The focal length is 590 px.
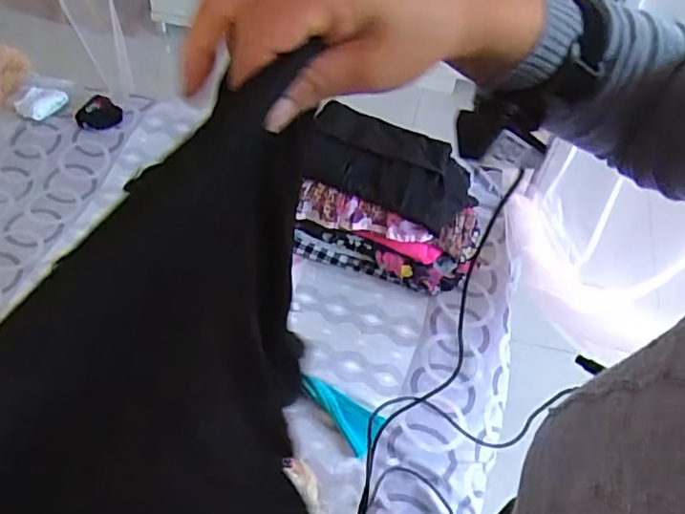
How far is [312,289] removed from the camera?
102.9 cm

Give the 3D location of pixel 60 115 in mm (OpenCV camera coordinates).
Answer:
(-620, -312, 1299)

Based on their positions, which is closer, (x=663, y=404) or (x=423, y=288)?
(x=663, y=404)

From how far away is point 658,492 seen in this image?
0.613ft

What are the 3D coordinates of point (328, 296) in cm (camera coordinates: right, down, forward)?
(-2.5, 6.9, 102.4)

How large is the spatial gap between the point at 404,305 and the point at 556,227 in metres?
0.397

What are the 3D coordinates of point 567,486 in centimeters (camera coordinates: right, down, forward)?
(8.0, 8.2, 21.0)

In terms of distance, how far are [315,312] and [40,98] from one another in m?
0.793

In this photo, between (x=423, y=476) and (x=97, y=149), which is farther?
(x=97, y=149)

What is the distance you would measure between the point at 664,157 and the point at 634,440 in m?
0.234

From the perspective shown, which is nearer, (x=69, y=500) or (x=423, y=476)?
(x=69, y=500)

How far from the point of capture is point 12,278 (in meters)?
1.045

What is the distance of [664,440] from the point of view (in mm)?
197

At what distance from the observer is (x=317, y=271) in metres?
1.057

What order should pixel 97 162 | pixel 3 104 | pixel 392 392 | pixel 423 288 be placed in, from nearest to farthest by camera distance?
pixel 392 392 → pixel 423 288 → pixel 97 162 → pixel 3 104

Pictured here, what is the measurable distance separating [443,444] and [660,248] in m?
0.458

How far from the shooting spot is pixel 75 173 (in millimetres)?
1202

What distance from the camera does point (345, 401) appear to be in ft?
2.927

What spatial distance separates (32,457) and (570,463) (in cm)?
43.1

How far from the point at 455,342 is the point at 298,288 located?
281mm

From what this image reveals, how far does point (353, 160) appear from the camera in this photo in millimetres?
977

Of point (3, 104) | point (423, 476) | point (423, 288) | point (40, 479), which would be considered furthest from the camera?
point (3, 104)

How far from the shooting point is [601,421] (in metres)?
0.215
